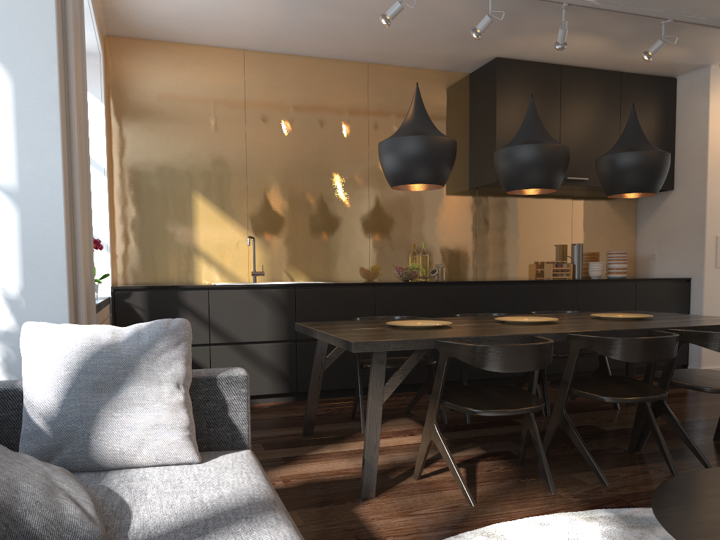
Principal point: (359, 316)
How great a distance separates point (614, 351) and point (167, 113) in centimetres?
384

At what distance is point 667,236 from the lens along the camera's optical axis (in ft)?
19.9

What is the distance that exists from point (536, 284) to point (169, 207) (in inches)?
122

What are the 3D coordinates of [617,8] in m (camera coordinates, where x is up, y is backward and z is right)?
(2.12, -4.29, 1.78)

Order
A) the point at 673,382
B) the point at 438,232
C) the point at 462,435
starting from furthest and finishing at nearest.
the point at 438,232 → the point at 462,435 → the point at 673,382

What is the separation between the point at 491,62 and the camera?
5365 mm

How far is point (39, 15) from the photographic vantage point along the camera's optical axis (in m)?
2.09

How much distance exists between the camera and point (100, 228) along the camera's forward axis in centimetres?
438

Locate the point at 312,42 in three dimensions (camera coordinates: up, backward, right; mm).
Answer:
(2175, -4931, -376)

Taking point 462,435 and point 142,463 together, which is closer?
point 142,463

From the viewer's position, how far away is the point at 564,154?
333 centimetres

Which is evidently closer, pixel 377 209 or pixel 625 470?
pixel 625 470

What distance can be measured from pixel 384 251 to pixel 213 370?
3695mm

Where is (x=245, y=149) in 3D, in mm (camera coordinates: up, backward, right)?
(1380, -5126, -942)

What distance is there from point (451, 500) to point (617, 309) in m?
3.61

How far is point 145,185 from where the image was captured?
4894mm

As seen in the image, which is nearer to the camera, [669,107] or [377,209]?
[377,209]

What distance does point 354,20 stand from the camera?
4.51 metres

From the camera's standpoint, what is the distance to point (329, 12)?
4.36 meters

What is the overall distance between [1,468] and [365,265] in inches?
175

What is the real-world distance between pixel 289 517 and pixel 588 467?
2.06 m

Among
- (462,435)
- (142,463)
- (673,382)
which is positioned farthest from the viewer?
(462,435)

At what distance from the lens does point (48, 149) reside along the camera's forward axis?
2.13m
